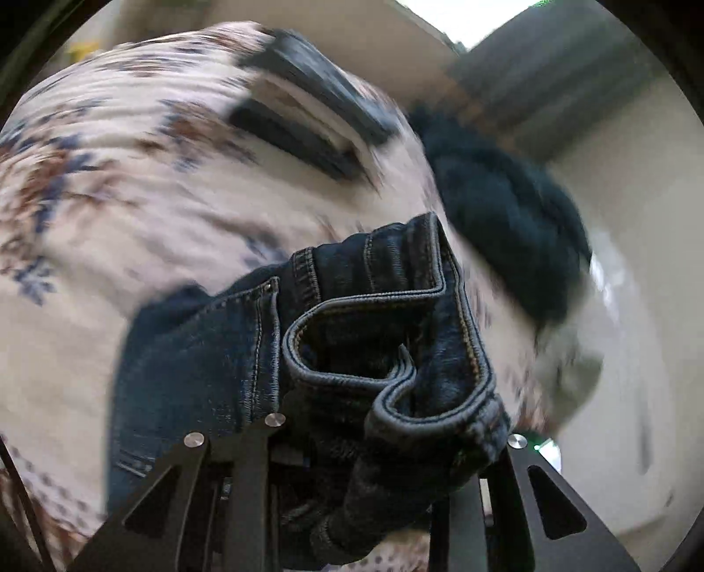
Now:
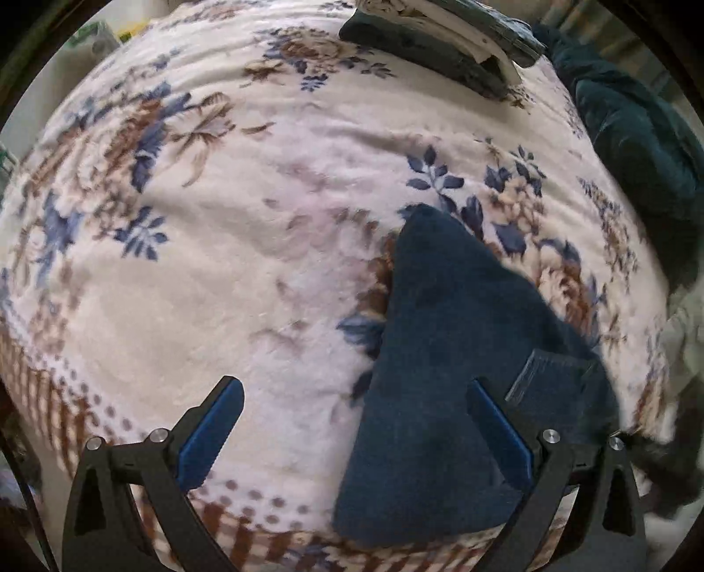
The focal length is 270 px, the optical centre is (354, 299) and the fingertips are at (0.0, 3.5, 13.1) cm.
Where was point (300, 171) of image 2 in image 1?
[158, 247]
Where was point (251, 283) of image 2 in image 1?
[110, 342]
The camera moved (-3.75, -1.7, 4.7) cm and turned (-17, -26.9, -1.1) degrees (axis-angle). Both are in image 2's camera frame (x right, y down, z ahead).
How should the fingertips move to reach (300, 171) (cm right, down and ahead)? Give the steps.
In image 1: (158, 247)
Lens distortion: too large to triangulate
Depth by eye: about 22.1 cm
Right of the camera: about -5.0 cm
Down from the camera: about -11.6 cm
Offset = (right, down, depth) - fingertips = (-5.0, -11.6, 22.1) - (0.0, 3.5, 13.1) = (-5.0, -15.1, 9.0) cm
If I closed now, would that point be between the fingertips? no
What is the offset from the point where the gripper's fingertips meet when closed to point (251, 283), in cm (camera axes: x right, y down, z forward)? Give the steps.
In image 1: (110, 342)
Lens distortion: too large to triangulate
Depth by eye: about 19.5 cm
Right of the camera: about -7.9 cm
Down from the camera: about -1.2 cm
Offset = (right, down, depth) - fingertips = (-7.9, -1.2, 19.5) - (0.0, 3.5, 13.1) = (-7.9, -4.7, 6.4) cm
If I closed now, would that point be between the fingertips? no
